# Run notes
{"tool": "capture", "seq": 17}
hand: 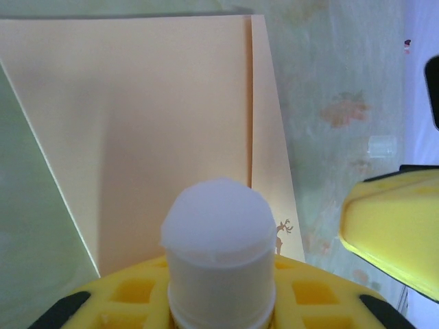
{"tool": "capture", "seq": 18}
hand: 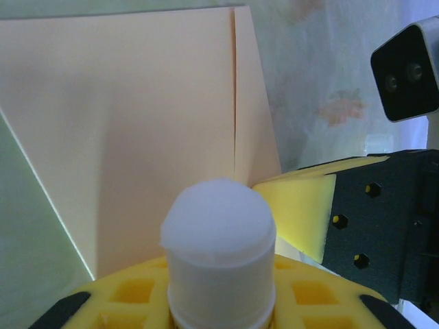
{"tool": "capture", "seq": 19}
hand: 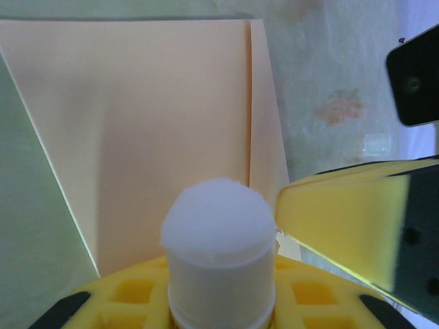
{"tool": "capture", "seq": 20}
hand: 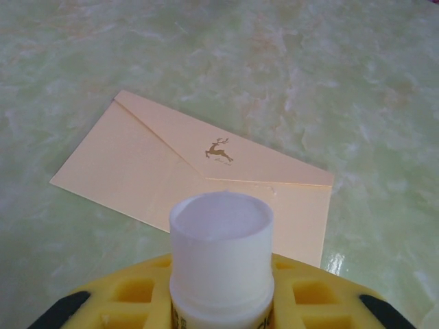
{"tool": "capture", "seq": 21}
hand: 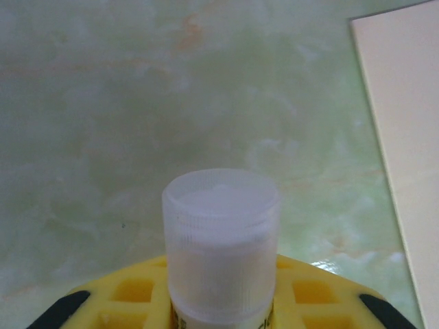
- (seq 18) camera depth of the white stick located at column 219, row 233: 5 centimeters
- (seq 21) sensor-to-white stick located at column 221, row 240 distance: 5 centimeters
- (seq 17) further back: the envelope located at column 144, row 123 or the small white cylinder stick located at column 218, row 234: the envelope
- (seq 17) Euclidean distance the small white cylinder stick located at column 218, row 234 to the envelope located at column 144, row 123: 5 centimeters
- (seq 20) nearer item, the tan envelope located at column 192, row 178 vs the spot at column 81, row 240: the spot at column 81, row 240
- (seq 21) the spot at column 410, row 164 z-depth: 13 centimeters
